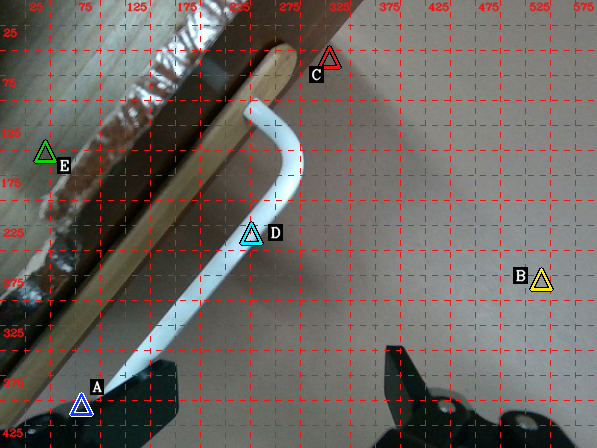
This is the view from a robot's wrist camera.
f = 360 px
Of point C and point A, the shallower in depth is point A.
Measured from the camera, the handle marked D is 11.9 centimetres away.
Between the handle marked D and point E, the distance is 18.1 centimetres.
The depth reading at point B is 26.4 centimetres.
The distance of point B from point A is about 28.9 centimetres.
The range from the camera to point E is 22.1 centimetres.
